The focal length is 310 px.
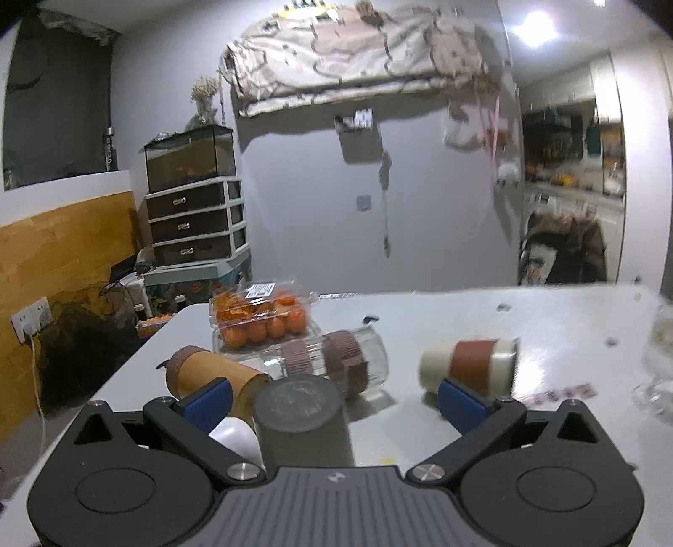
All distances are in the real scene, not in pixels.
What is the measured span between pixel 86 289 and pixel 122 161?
2.342ft

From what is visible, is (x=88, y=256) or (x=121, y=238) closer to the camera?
(x=88, y=256)

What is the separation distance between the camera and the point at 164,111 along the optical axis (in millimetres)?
1003

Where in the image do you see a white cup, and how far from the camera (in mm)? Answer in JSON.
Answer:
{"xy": [234, 436], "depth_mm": 234}

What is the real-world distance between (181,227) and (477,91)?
3.954ft

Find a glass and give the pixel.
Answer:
(661, 370)

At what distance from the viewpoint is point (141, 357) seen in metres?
0.47

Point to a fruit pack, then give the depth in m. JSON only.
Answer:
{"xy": [259, 322], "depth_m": 0.467}

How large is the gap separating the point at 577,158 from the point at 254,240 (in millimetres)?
3083

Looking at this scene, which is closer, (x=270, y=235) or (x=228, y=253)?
(x=228, y=253)

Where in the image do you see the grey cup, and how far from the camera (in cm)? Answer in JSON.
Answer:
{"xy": [301, 421], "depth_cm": 17.6}

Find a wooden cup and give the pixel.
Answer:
(210,377)

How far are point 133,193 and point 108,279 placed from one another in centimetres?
43.5

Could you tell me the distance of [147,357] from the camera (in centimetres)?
47.0

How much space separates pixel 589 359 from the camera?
344 millimetres

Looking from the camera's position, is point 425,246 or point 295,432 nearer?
point 295,432

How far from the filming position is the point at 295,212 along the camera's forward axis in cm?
117.4

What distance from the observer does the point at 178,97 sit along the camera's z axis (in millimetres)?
979

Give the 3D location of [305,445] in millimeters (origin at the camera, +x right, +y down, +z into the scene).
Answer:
(-17, 83, 173)

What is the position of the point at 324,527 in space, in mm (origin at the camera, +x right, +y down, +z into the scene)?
(-2, 40, 46)

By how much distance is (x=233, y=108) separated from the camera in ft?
3.30

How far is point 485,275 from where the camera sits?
119.9 cm
